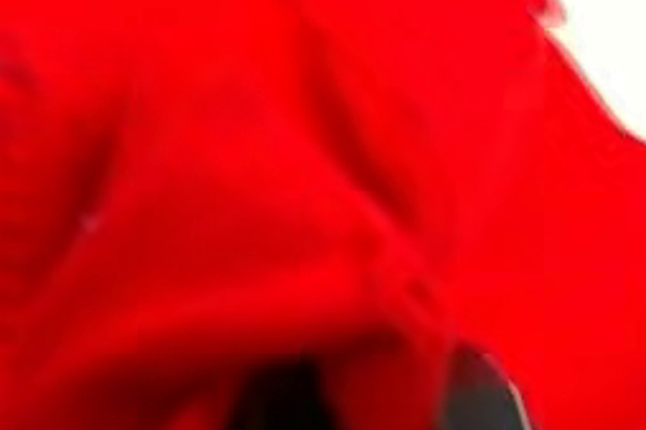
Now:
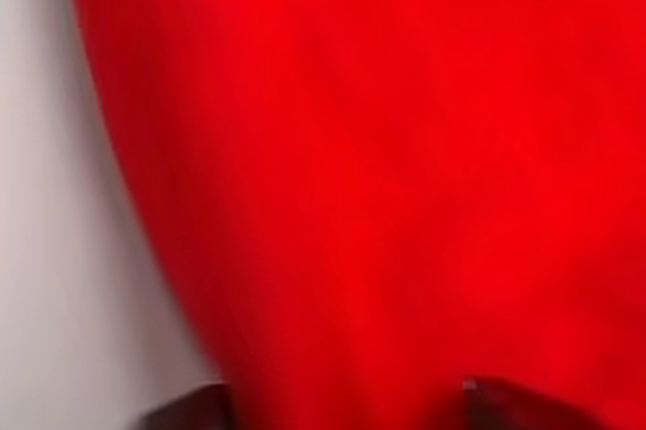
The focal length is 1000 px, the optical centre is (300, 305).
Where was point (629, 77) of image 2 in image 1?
out of view
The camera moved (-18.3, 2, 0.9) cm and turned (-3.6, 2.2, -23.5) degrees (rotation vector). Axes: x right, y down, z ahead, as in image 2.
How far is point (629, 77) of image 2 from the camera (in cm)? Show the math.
Match in image 1: out of view, so can't triangulate
Depth ≈ 12.7 cm
